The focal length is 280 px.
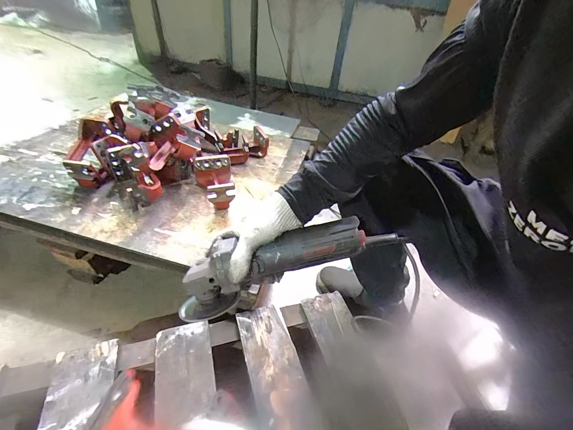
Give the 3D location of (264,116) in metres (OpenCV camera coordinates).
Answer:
(-0.104, -0.466, 1.309)

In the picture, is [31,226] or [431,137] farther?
[31,226]

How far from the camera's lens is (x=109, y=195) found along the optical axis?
763 mm

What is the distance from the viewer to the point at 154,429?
29.8cm

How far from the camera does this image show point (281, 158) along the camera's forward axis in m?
1.00

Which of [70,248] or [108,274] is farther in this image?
[108,274]

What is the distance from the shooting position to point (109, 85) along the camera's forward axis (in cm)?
199.3

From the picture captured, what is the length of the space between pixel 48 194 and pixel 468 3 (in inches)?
75.10

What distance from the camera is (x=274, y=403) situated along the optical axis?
1.558 feet

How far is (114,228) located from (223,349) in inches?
15.80

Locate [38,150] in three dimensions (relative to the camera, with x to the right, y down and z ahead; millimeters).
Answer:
(-821, -215, 911)

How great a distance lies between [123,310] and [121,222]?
0.751 feet

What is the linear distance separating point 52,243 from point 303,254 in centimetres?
65.2

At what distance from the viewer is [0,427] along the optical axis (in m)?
0.43

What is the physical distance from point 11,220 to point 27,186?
0.421 ft

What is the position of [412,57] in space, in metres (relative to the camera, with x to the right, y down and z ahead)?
(0.770, -0.963, 1.686)

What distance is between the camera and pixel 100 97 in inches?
74.39

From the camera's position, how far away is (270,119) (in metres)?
1.31

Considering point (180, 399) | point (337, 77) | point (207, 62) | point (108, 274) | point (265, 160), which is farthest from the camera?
point (207, 62)

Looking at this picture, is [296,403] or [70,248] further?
[70,248]

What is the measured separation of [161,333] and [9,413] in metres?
0.24

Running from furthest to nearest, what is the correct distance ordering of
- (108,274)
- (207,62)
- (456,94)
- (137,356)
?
(207,62)
(108,274)
(137,356)
(456,94)

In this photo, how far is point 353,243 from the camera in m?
0.39
